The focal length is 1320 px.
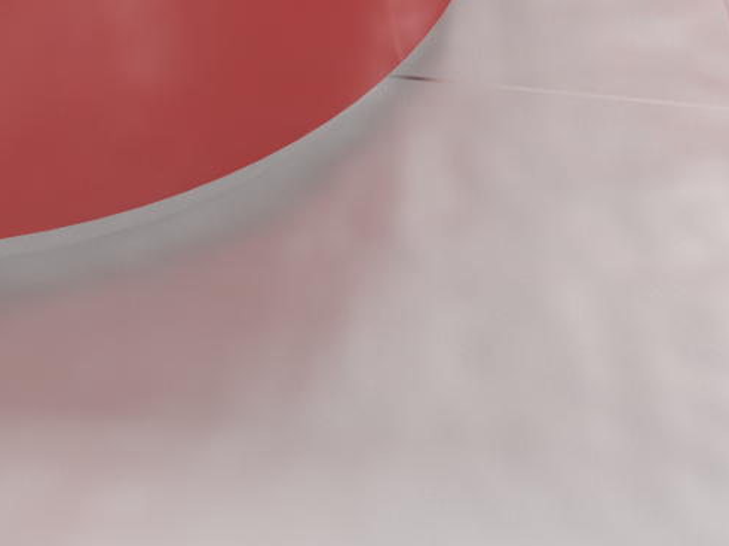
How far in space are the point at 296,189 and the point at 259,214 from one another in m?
0.09

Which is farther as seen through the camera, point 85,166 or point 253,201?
point 253,201

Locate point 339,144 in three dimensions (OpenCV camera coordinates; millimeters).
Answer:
(-44, -222, 2282)

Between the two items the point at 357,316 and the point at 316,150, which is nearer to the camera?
the point at 357,316

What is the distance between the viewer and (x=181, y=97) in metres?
1.86

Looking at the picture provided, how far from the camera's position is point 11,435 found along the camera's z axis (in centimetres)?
183

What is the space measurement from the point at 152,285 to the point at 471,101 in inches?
28.4

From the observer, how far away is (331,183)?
7.29 feet

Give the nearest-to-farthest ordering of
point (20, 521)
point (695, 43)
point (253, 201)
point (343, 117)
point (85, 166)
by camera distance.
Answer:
point (20, 521)
point (85, 166)
point (253, 201)
point (343, 117)
point (695, 43)

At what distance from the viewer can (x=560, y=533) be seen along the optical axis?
189 centimetres

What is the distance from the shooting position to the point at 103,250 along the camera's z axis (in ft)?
6.74

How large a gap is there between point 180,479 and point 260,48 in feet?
2.04

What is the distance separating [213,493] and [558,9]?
1.27 m

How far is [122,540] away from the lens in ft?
5.78

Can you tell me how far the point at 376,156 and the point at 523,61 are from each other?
0.40 m

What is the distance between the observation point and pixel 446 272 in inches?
84.3

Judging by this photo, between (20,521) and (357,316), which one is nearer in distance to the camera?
(20,521)

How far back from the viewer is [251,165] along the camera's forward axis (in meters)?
2.17

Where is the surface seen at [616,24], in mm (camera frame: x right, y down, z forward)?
(487, -484, 2600)

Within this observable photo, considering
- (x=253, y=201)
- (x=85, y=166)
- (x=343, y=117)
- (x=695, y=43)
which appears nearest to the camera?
(x=85, y=166)

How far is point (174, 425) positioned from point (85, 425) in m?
0.13

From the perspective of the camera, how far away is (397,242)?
216 cm

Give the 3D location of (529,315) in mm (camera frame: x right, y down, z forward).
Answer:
(255, 65, 2117)
